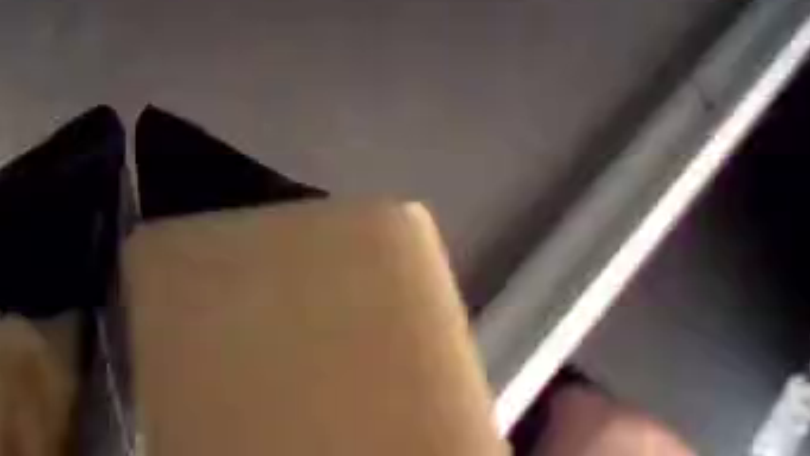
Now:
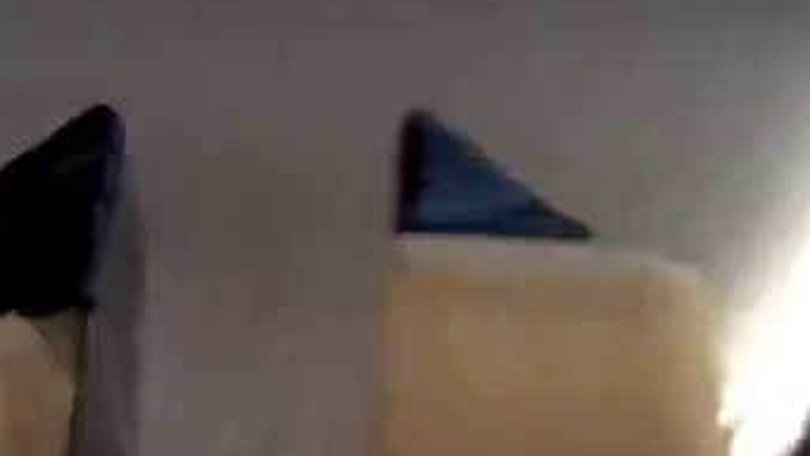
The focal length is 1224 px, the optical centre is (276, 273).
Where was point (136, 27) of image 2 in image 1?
out of view
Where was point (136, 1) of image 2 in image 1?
out of view
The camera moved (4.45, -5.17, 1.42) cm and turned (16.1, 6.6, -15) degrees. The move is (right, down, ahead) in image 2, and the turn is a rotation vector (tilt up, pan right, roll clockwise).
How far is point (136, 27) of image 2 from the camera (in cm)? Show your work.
In image 1: out of view, so can't triangulate
Depth by eye ≈ 21.1 cm
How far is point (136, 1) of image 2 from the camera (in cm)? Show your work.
In image 1: out of view, so can't triangulate
Depth by eye ≈ 20.8 cm
